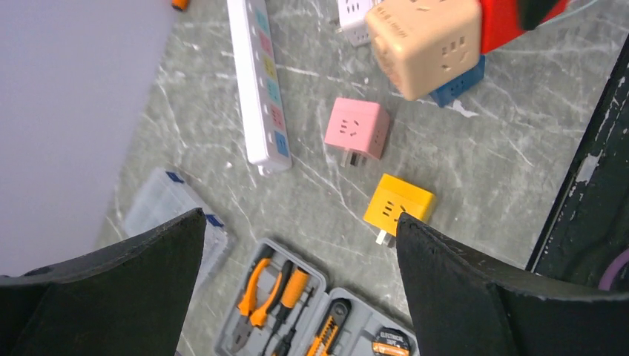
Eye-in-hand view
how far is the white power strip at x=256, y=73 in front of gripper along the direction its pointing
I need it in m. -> Counting only the direction the gripper points, the white power strip at x=256, y=73 is ahead of the jaw tips by 0.309 m.
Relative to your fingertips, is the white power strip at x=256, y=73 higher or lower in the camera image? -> In the camera image, the white power strip at x=256, y=73 appears higher than the fingertips.
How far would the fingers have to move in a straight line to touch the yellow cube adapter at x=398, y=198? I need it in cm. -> The distance separating the yellow cube adapter at x=398, y=198 from the fingertips is 22.2 cm.
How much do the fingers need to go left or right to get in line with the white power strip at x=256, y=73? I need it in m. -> In the left-right direction, the white power strip at x=256, y=73 is displaced from the claw by 0.076 m to the left.
